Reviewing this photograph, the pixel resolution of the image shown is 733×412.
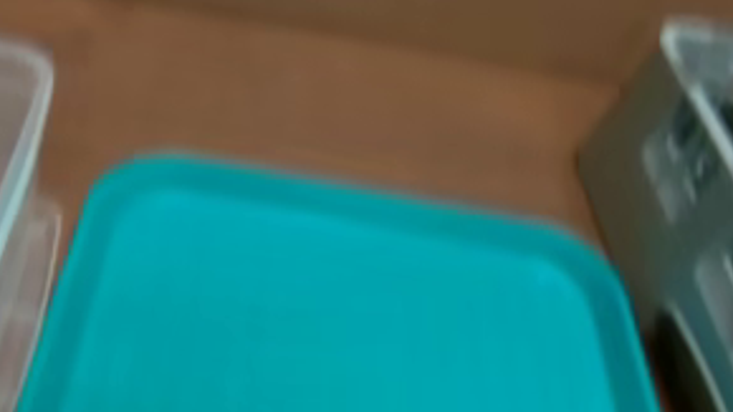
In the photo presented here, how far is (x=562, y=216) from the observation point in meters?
0.535

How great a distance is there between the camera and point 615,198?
0.528 meters

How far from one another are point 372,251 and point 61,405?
0.191m

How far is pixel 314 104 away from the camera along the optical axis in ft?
1.812

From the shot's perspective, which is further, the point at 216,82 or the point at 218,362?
the point at 216,82

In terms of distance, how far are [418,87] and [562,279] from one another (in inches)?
7.29

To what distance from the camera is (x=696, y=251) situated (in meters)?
0.447

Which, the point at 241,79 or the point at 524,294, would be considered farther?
the point at 241,79

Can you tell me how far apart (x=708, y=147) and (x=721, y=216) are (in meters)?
0.043

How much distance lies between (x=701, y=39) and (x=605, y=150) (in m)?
0.087

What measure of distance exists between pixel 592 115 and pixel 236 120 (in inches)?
10.76

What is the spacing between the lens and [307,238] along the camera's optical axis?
1.498ft

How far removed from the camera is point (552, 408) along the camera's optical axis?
0.417 m

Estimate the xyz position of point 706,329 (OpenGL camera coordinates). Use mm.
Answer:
(171, -63, -426)

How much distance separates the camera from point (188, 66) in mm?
547

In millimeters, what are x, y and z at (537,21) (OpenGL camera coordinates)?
(124, 135, -632)

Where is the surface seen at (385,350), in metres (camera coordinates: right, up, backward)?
(0.009, -0.074, -0.416)

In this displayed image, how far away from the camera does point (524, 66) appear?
65.5cm

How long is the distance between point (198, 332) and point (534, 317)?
0.187 m

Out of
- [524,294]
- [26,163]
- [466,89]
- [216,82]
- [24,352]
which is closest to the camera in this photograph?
[26,163]

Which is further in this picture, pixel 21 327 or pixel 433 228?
pixel 433 228

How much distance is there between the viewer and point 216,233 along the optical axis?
17.38 inches

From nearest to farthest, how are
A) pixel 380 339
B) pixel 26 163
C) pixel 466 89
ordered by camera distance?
pixel 26 163
pixel 380 339
pixel 466 89
